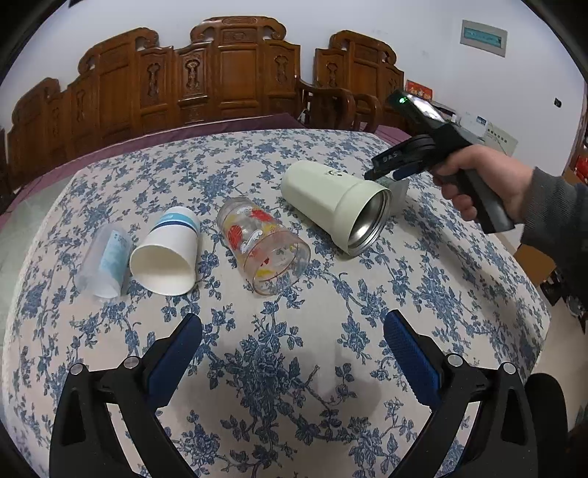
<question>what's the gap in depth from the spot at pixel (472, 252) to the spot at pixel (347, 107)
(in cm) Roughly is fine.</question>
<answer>37 cm more distance.</answer>
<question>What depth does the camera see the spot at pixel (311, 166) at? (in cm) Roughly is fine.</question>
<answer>Somewhere near 29 cm.</answer>
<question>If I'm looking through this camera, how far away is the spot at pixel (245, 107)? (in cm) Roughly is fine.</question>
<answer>Roughly 104 cm.</answer>
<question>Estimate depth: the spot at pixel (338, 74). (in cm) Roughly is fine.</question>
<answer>Looks like 106 cm.</answer>
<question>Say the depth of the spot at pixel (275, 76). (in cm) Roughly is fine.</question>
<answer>It's roughly 98 cm from the lens.</answer>
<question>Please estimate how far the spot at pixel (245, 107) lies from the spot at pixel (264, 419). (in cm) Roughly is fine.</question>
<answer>I'd say 130 cm.</answer>
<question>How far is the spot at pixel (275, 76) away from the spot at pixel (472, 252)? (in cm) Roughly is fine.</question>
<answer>The distance is about 125 cm.</answer>
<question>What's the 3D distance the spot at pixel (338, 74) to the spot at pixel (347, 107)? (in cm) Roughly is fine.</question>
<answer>Just about 69 cm.</answer>
